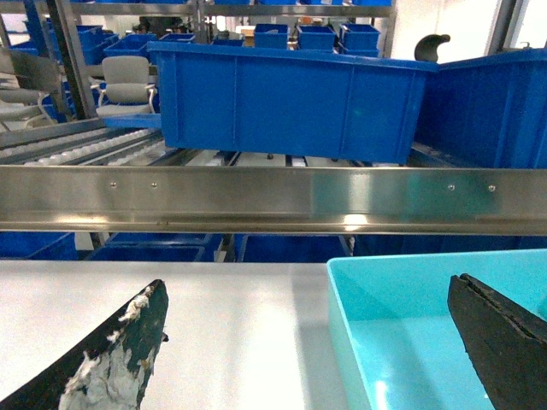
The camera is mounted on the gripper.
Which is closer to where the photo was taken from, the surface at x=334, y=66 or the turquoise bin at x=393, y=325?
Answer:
The turquoise bin at x=393, y=325.
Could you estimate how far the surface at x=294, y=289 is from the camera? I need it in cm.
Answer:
50.6 centimeters.
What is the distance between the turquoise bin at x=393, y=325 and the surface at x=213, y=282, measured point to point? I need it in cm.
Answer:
26.3 centimeters.
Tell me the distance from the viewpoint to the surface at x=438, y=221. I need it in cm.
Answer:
49.5 centimeters.
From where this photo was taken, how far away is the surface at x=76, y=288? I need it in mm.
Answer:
517 millimeters.
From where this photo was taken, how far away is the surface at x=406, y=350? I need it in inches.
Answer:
16.0 inches.
